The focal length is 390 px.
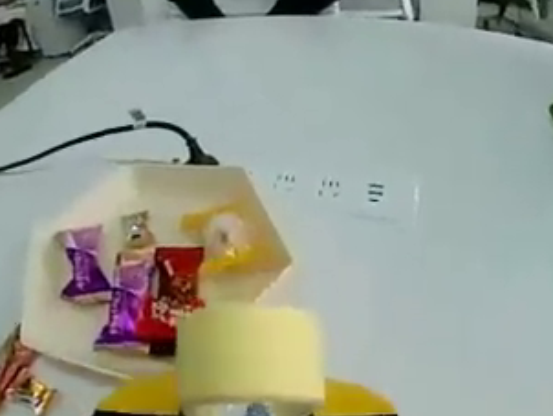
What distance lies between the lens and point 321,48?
24.37 inches

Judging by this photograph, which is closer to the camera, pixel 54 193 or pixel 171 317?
pixel 171 317

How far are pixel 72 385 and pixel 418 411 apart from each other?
0.226 meters

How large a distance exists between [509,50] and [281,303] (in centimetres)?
67.2

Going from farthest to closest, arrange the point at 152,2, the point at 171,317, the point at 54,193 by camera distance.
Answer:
1. the point at 152,2
2. the point at 54,193
3. the point at 171,317

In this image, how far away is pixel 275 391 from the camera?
0.223 ft

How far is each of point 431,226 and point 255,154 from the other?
19.1 centimetres

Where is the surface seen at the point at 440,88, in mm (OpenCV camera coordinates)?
(229, -163, 482)

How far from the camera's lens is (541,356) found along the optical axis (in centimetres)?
20.4

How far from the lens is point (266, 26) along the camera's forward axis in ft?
2.457

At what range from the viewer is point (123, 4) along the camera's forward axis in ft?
9.015

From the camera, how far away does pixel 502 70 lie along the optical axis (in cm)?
53.1

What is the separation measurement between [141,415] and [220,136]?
37.6 centimetres

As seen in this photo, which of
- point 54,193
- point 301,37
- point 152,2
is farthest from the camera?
point 152,2

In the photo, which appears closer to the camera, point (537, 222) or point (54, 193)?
point (537, 222)

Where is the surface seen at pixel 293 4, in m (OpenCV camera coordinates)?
(0.049, -0.484, 0.830)

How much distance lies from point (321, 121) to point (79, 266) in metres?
0.301

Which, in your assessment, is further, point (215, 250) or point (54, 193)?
point (54, 193)

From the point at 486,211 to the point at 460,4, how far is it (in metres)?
2.299

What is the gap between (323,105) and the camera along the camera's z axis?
0.466 meters

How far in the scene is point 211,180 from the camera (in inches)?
12.90

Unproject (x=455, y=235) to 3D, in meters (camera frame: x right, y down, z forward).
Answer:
(0.147, 0.023, 0.293)

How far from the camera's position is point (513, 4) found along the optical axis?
2578mm
